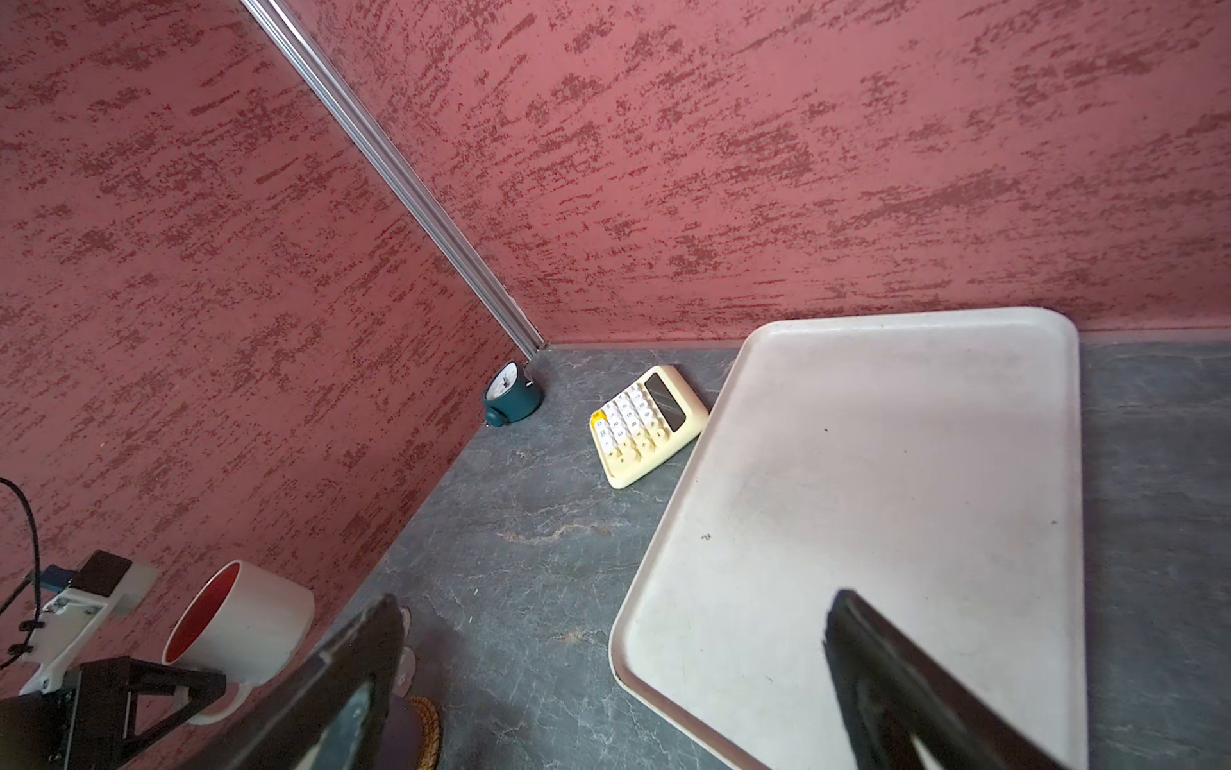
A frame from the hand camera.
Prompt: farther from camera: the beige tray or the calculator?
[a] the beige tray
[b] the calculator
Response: b

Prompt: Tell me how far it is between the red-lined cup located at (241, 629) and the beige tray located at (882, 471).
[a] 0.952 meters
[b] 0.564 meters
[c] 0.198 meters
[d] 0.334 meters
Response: b

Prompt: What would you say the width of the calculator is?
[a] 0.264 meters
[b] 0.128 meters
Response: b

